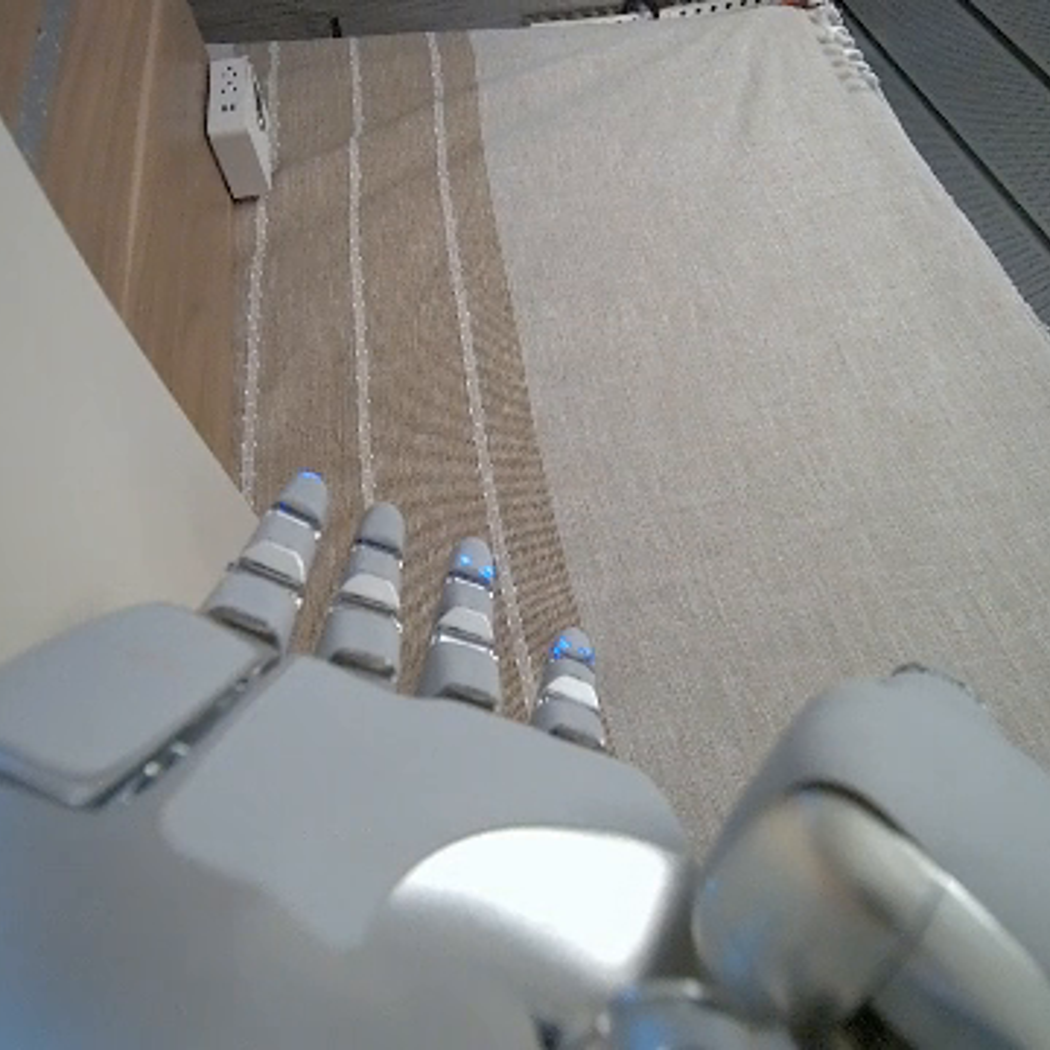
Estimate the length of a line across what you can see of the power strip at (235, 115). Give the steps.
Real span ≈ 15.3 cm
Edge pixels: (228, 60), (246, 199)
Span in the image = √((246 − 228)² + (199 − 60)²) = 140 px
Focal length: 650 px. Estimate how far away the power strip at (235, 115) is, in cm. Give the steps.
Distance = focal length × real span ÷ span in the image = 650 × 15.3 ÷ 140 = 71.0 cm
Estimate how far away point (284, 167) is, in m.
0.793
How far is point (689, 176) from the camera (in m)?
0.781
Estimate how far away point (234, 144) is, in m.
0.705
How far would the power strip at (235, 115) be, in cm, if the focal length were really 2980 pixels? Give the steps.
Distance = focal length × real span ÷ span in the image = 2980 × 15.3 ÷ 140 = 325.7 cm
